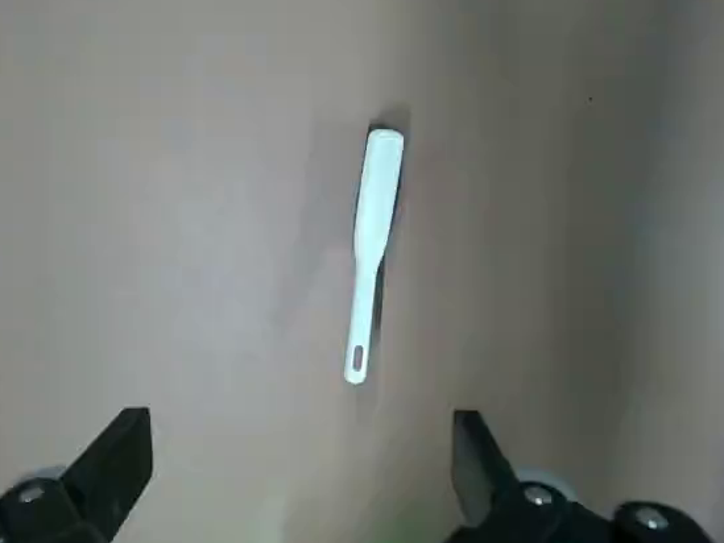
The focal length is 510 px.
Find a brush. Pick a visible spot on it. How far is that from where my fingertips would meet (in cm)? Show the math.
Where the fingertips would meet: at (304, 418), depth ~ 15.6 cm
Brush: at (384, 146), depth ~ 53.7 cm
Ahead = object depth - fingertip depth = 53.7 - 15.6 = 38.1 cm
Right of the fingertips ~ 6.3 cm
Down from the fingertips ~ -16.1 cm
Total distance = sqrt(ahead**2 + right**2 + down**2) = sqrt(38.1**2 + 6.3**2 + (-16.1)**2) = 41.8 cm
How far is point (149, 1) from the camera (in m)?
0.553
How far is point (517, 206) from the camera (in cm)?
60.1
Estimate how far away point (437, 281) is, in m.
0.621
